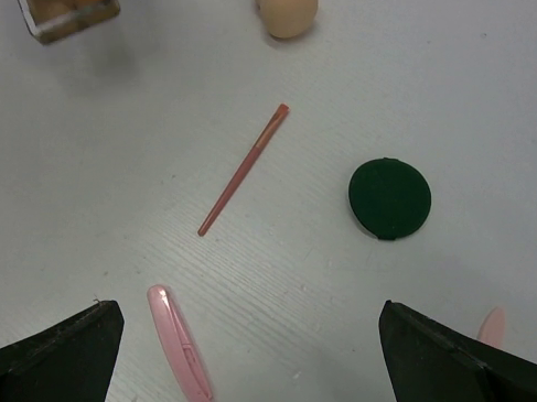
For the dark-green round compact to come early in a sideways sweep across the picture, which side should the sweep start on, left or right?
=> right
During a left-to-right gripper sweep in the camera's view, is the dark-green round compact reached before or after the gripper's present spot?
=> after
